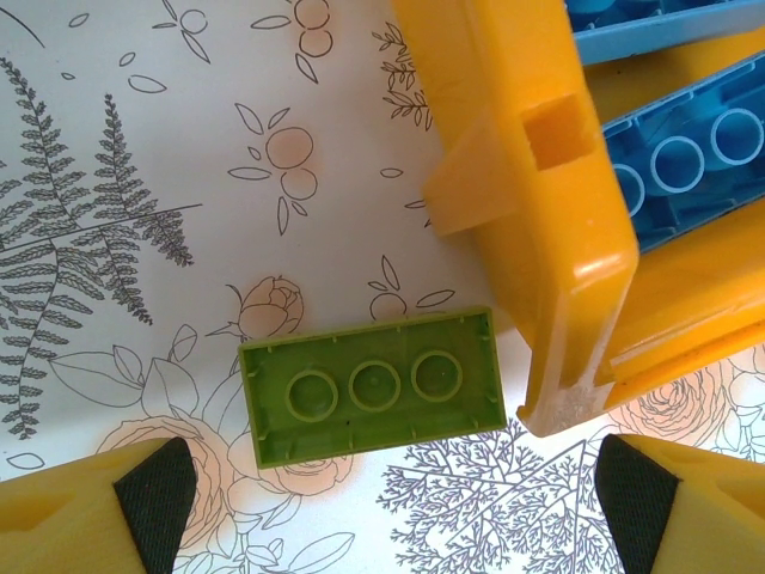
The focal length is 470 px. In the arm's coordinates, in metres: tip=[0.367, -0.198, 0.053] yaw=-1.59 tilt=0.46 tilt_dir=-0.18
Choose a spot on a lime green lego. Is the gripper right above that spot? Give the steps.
Lime green lego: pixel (410, 382)
Where the gripper would land: (387, 424)
Gap right in the picture ~ 0.006 m
Gap up in the picture ~ 0.010 m
Picture right, in the arm's axes = (cos(yaw), sin(yaw)) = (cos(-1.59), sin(-1.59)) = (-0.019, -1.000)
Picture up, in the arm's axes = (-sin(yaw), cos(yaw)) = (1.000, -0.019)
Move = gap right * picture right + gap up * picture up = 0.006 * (-0.019, -1.000) + 0.010 * (1.000, -0.019) = (0.010, -0.006) m
Target = tip + move = (0.367, -0.198) + (0.010, -0.006) = (0.377, -0.204) m
Distance to move = sqrt(0.010**2 + (-0.006)**2) = 0.012 m
Lined up (within 0.02 m)? 0.012 < 0.02, so yes
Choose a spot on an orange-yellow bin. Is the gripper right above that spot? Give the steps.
Orange-yellow bin: pixel (506, 128)
Where the gripper would land: (387, 424)
Gap right in the picture ~ 0.012 m
Gap up in the picture ~ 0.054 m
Picture right, in the arm's axes = (cos(yaw), sin(yaw)) = (cos(-1.59), sin(-1.59)) = (-0.019, -1.000)
Picture up, in the arm's axes = (-sin(yaw), cos(yaw)) = (1.000, -0.019)
Move = gap right * picture right + gap up * picture up = 0.012 * (-0.019, -1.000) + 0.054 * (1.000, -0.019) = (0.054, -0.013) m
Target = tip + move = (0.367, -0.198) + (0.054, -0.013) = (0.421, -0.211) m
Distance to move = sqrt(0.054**2 + (-0.013)**2) = 0.056 m
Lined up (within 0.02 m)? 0.056 >= 0.02, so no
